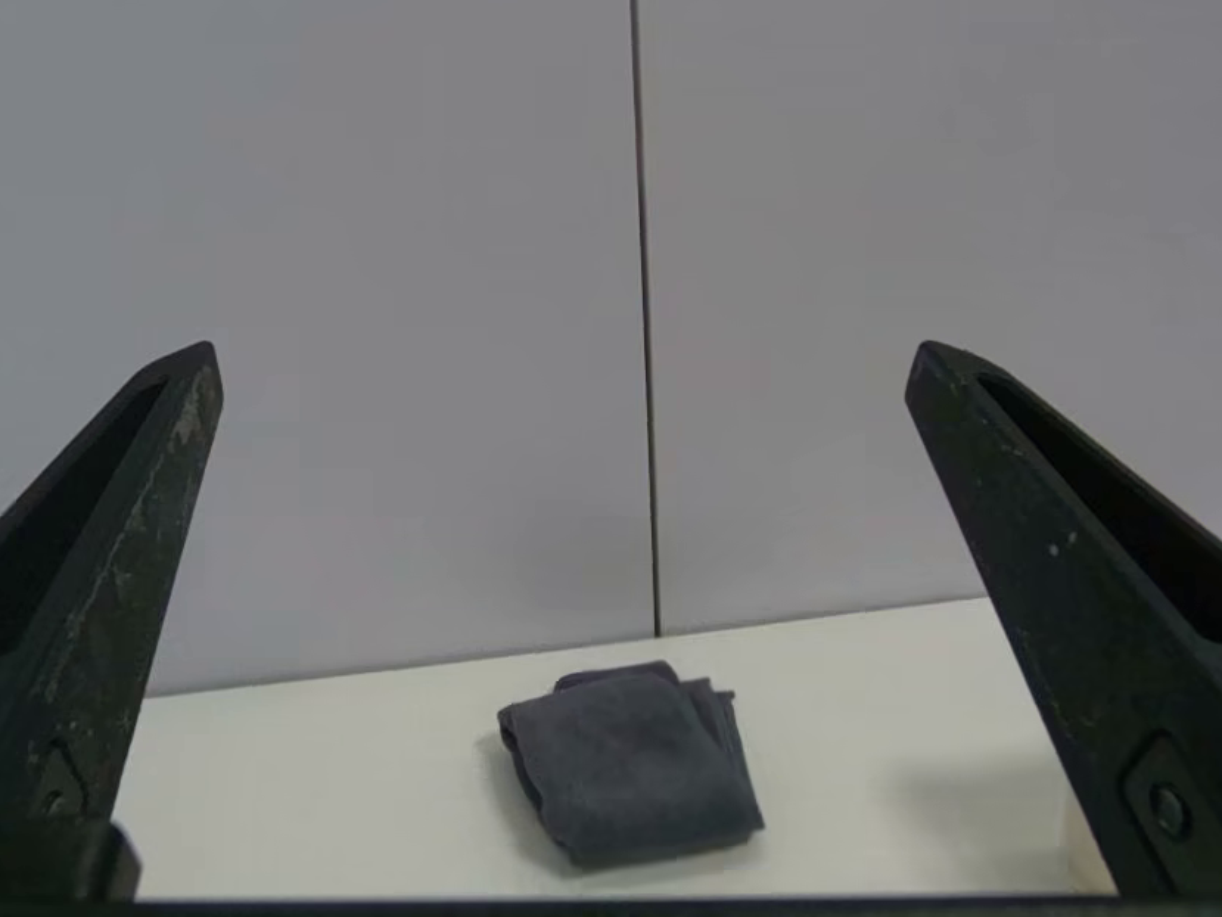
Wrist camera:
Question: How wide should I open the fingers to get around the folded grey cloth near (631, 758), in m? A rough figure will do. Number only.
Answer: 0.12

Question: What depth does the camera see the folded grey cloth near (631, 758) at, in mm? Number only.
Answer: 462

